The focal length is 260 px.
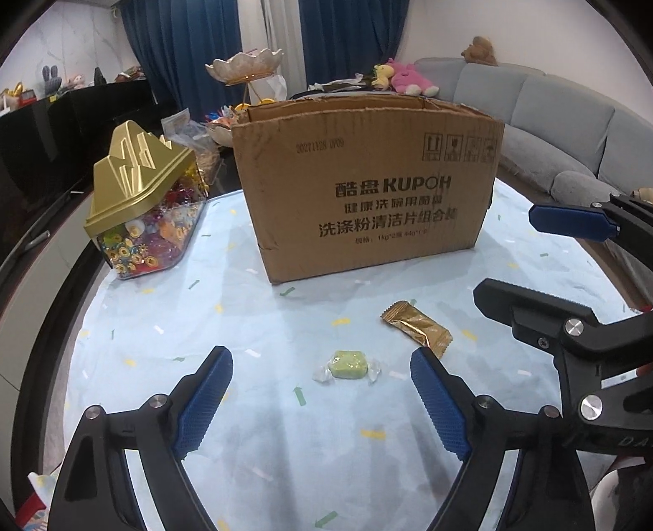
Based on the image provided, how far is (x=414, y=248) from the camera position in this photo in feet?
0.80

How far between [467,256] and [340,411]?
0.683ft

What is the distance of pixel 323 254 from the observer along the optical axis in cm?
22.9

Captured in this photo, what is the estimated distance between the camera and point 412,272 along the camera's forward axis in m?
0.24

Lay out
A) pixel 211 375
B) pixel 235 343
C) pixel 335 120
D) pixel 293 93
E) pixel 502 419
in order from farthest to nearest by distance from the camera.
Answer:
pixel 293 93
pixel 235 343
pixel 335 120
pixel 211 375
pixel 502 419

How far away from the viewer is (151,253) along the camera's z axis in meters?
0.26

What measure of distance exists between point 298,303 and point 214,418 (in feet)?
0.40

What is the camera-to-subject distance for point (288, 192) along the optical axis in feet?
0.60

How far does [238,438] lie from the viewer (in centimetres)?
13.7

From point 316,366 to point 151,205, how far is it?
0.24 m

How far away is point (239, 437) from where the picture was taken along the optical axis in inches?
5.41

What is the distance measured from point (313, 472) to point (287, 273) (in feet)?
0.55

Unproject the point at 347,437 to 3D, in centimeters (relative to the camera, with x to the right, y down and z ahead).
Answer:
(1.4, 10.9, 13.7)

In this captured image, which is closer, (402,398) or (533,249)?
(402,398)

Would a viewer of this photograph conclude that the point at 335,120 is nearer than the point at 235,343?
Yes

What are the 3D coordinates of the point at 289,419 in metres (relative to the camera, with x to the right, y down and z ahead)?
(-0.025, 0.102, 0.149)

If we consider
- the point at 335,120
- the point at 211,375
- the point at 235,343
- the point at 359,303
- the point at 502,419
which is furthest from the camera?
the point at 359,303

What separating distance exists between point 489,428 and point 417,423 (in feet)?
0.33

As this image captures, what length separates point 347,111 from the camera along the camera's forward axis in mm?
149

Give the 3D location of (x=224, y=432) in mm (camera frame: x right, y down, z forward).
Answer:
(-70, 115, 140)

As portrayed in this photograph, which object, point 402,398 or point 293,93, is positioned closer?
point 402,398

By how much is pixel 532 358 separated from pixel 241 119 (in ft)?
1.06

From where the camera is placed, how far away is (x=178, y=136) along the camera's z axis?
432mm
